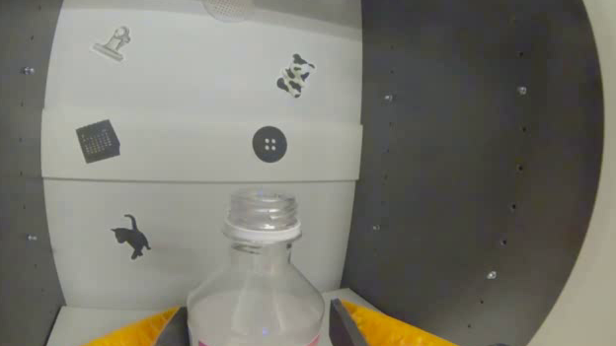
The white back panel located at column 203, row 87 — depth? 29.2 cm
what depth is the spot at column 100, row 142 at 25.1 cm
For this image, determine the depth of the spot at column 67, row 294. 25.4 cm
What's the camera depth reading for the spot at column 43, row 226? 22.6 cm
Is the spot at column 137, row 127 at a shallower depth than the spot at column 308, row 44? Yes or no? yes
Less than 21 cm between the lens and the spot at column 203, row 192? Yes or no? no
